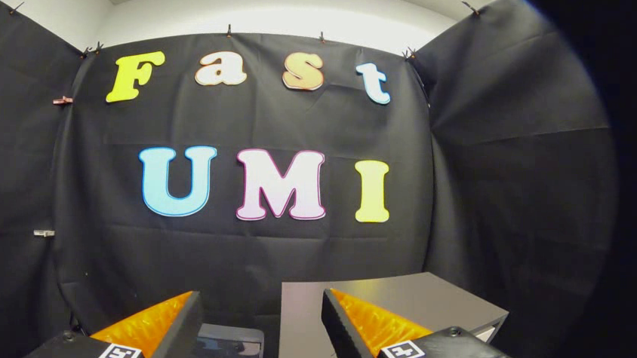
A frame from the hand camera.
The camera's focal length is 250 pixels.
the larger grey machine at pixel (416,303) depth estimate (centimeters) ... 36.6
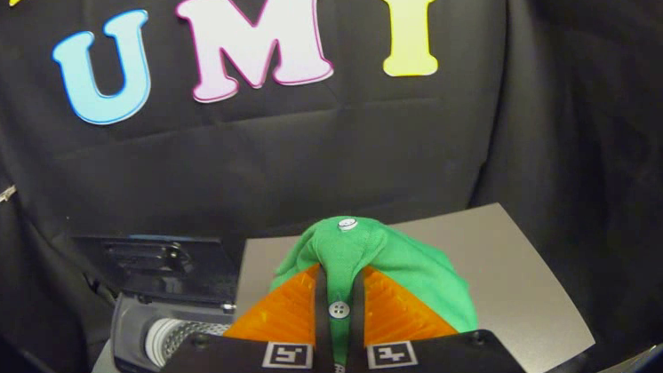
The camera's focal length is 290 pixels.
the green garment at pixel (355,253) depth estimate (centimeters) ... 15.4
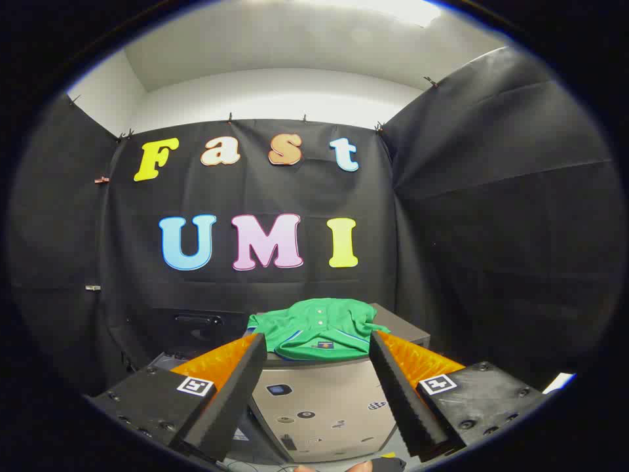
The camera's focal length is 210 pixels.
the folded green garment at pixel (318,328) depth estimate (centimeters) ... 40.8
